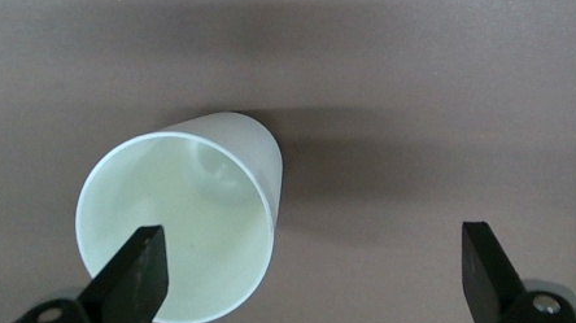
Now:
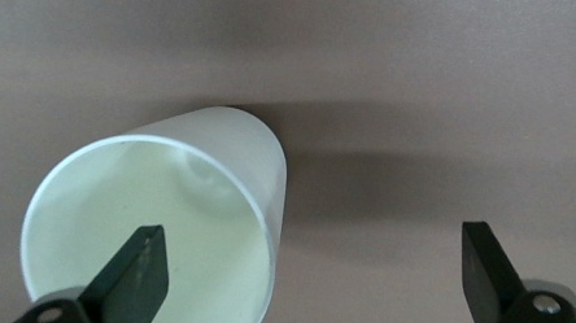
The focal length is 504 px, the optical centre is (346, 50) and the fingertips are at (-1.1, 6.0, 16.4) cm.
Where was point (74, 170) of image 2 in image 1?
[114, 163]
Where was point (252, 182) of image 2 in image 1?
[257, 173]
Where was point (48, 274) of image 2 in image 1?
[96, 250]
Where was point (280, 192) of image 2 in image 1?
[277, 185]
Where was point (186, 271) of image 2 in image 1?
[199, 247]
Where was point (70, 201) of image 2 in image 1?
[111, 189]
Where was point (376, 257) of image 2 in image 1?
[359, 238]
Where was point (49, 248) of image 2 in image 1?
[96, 227]
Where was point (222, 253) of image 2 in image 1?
[230, 232]
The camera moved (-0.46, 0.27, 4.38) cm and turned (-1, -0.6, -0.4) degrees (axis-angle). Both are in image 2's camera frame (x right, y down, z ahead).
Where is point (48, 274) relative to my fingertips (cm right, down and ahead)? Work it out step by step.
In image 1: (96, 250)
Lens distortion: small
Without the rotation = (96, 250) rotated by (1, 0.6, 0.4) degrees = (103, 237)
Parallax in x = 103 - 48 = 55 px
Pixels from centre = 103 - 346 = -243 px
Depth = (focal length * move right - pixels from centre * move ahead) / parallax = (504 * (-0.46) - (-243) * 4.38) / 55 = (-231.84 - (-1064.34)) / 55 = 832.5 / 55 = 15.1 cm
Right of the camera ~ -9.1 cm
Down from the camera ~ 6.8 cm
Offset = (right, down, depth) - fingertips = (-9.1, 6.8, 15.1) - (-1.1, 6.0, 16.4) = (-8.0, 0.8, -1.3) cm
Between the fingers? no
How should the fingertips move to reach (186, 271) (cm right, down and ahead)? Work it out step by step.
In image 1: (199, 247)
Lens distortion: small
Without the rotation = (199, 247) rotated by (1, 0.6, 0.4) degrees = (204, 235)
Parallax in y = 235 - 271 = -36 px
Pixels from centre = 235 - 50 = 185 px
Depth = (focal length * move down - pixels from centre * move ahead) / parallax = (504 * 0.27 - 185 * 4.38) / (-36) = (136.08 - 810.3) / (-36) = -674.22 / (-36) = 18.7 cm
Right of the camera = (x - centre x) * depth / focal length = (186 - 346) * 18.7 / 504 = -5.9 cm
Down from the camera = (y - centre y) * depth / focal length = (271 - 50) * 18.7 / 504 = 8.2 cm
Offset = (right, down, depth) - fingertips = (-5.9, 8.2, 18.7) - (-1.1, 6.0, 16.4) = (-4.8, 2.2, 2.3) cm
Between the fingers? no
